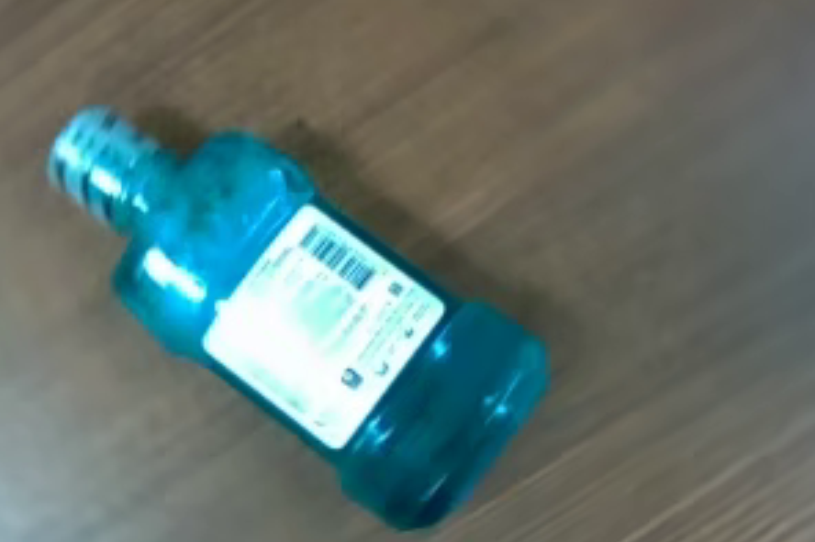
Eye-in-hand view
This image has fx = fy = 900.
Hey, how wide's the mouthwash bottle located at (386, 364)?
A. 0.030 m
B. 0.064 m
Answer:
B
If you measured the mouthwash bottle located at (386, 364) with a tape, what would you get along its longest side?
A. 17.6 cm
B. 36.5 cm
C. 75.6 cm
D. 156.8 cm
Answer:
A
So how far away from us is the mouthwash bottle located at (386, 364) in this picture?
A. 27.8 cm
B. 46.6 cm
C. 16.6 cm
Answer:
A
